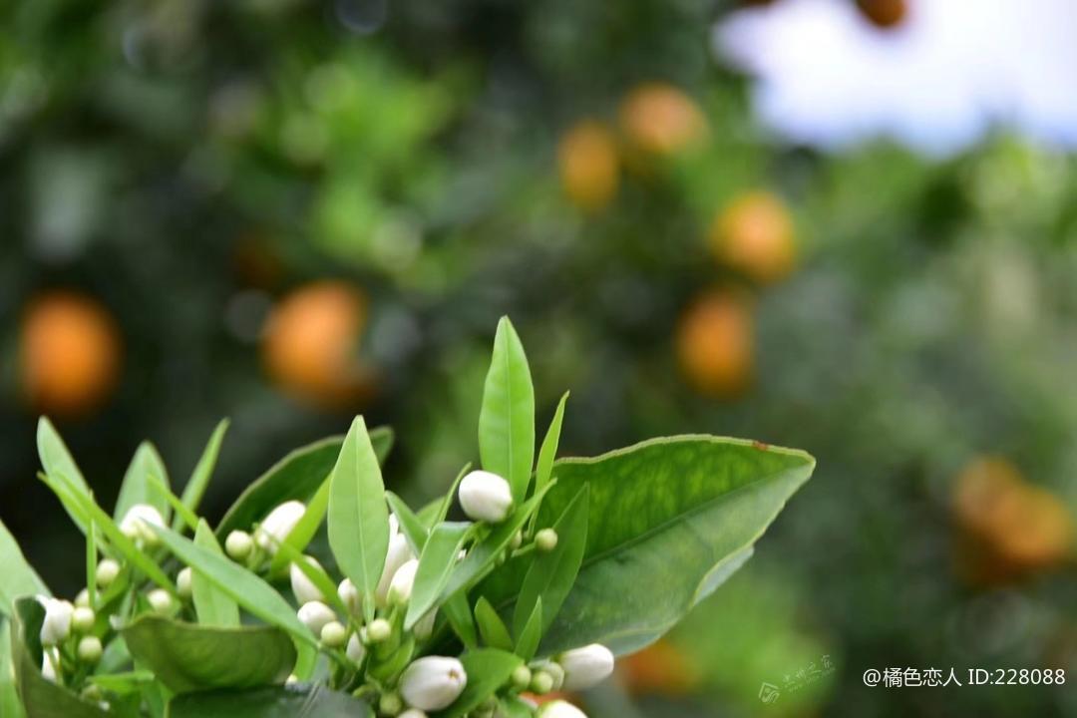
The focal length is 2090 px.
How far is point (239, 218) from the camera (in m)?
1.399
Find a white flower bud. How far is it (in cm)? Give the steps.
Pixel: (392, 565)
Edges: (378, 604), (403, 534)
Span in pixels = √((403 − 378)² + (604 − 534)²) = 74 px
Real span ≈ 1.6 cm
Depth = focal length × real span ÷ span in pixels = 2090 × 1.6 ÷ 74 = 45.2 cm
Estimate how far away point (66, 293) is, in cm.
138.0
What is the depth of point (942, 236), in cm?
166.8
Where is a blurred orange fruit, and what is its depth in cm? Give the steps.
Pixel: (318, 343)
Edges: (315, 282), (320, 405)
Span in pixels = √((320 − 315)² + (405 − 282)²) = 123 px
Real span ≈ 7.7 cm
Depth = focal length × real span ÷ span in pixels = 2090 × 7.7 ÷ 123 = 130.8 cm
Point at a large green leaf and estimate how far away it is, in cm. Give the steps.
Pixel: (663, 531)
Edges: (540, 651), (776, 447)
Span in pixels = √((776 − 540)² + (651 − 447)²) = 312 px
Real span ≈ 6.6 cm
Depth = focal length × real span ÷ span in pixels = 2090 × 6.6 ÷ 312 = 44.2 cm
